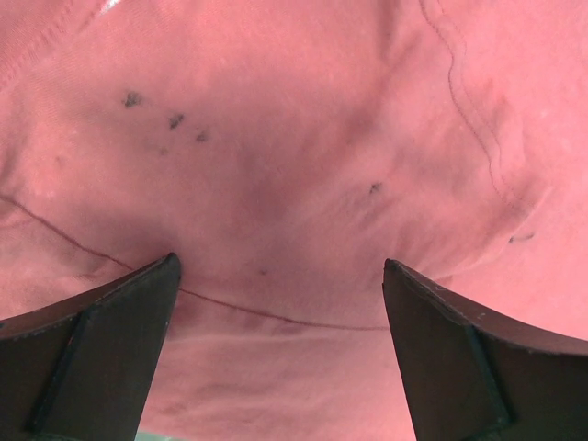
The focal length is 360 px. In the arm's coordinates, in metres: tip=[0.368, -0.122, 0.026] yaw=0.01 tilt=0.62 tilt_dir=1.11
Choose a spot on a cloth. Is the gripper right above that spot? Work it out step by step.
Cloth: pixel (288, 144)
Where the gripper would land: (271, 254)
Offset right in the picture ≈ 0.007 m
Offset up in the picture ≈ 0.048 m
Picture right, in the arm's axes = (cos(yaw), sin(yaw)) = (cos(0.01), sin(0.01)) = (1.000, 0.010)
Picture up, in the arm's axes = (-sin(yaw), cos(yaw)) = (-0.010, 1.000)
Move = offset right × picture right + offset up × picture up = 0.007 × (1.000, 0.010) + 0.048 × (-0.010, 1.000) = (0.007, 0.048) m
Target = tip + move = (0.368, -0.122) + (0.007, 0.048) = (0.375, -0.074) m
Distance to move = √(0.007² + 0.048²) = 0.049 m
Lined up (within 0.02 m)? 0.049 ≥ 0.02, so no
